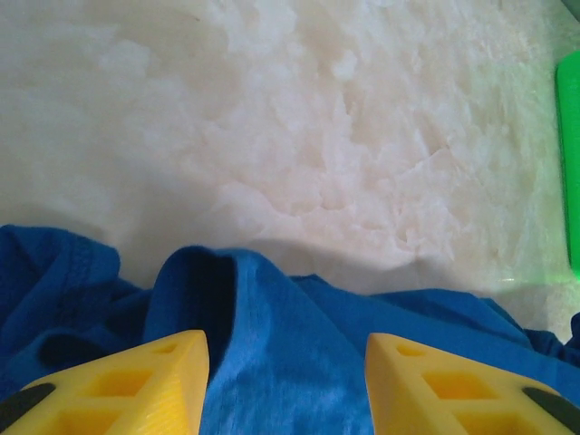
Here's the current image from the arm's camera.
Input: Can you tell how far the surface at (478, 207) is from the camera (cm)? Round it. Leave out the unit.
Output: 33
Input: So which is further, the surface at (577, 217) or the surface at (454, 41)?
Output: surface at (577, 217)
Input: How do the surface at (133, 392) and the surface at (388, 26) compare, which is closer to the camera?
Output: surface at (133, 392)
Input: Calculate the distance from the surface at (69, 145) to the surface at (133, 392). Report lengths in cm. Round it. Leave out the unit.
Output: 10
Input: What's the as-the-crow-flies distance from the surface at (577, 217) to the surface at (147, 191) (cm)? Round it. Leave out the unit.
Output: 54
